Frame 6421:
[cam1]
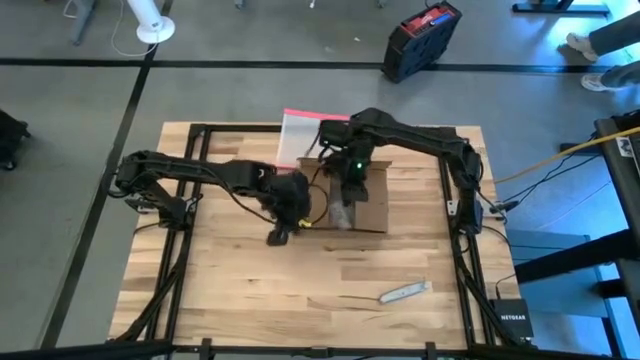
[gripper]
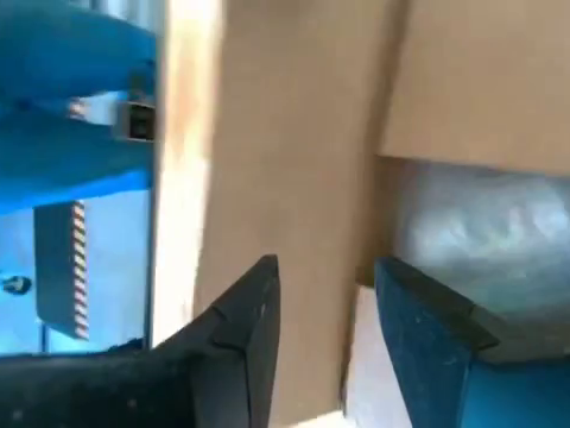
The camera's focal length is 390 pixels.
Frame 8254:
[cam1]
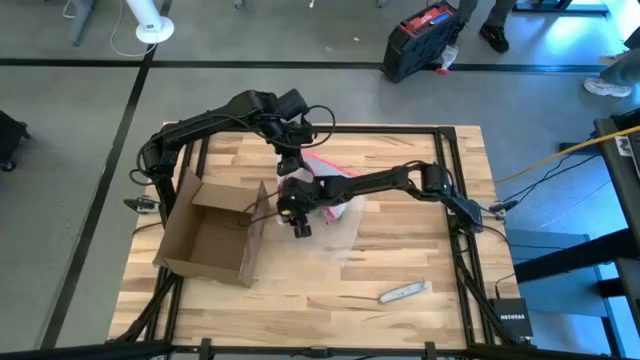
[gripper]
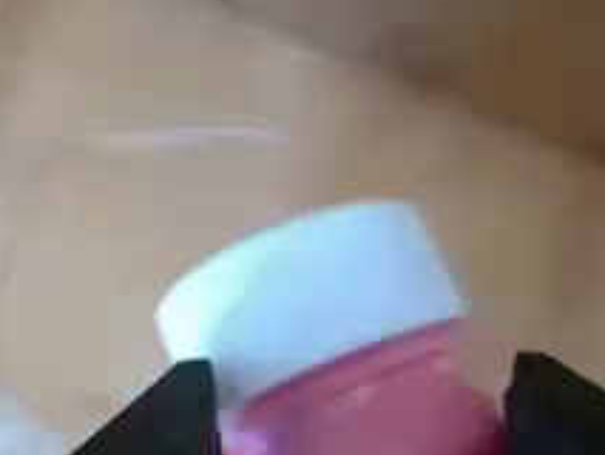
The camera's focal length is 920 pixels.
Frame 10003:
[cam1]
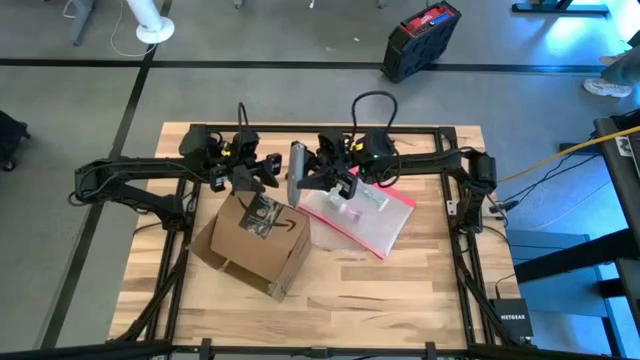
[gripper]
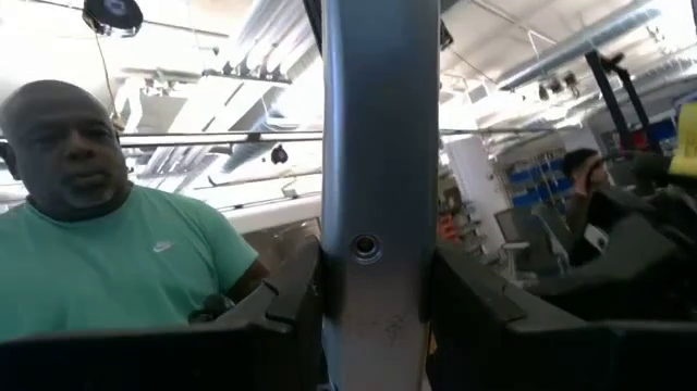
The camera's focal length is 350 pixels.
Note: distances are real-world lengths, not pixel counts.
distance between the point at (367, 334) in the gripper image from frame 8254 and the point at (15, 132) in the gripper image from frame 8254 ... 0.07 m.
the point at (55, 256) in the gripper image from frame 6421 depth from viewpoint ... 2.03 m.
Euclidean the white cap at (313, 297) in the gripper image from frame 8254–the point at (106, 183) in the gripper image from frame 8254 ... 0.05 m.
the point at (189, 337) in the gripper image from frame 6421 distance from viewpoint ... 0.06 m.
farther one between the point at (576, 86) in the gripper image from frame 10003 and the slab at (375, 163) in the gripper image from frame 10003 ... The point at (576, 86) in the gripper image from frame 10003.
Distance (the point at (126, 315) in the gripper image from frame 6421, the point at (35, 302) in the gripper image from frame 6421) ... 0.64 m.
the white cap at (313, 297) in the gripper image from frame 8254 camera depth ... 0.11 m.
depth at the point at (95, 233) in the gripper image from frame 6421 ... 1.94 m.
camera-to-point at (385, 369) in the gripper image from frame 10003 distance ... 0.10 m.
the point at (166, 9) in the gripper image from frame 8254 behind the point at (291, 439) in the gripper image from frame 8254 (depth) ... 0.06 m.
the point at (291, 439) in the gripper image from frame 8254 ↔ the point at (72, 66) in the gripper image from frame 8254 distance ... 0.08 m.
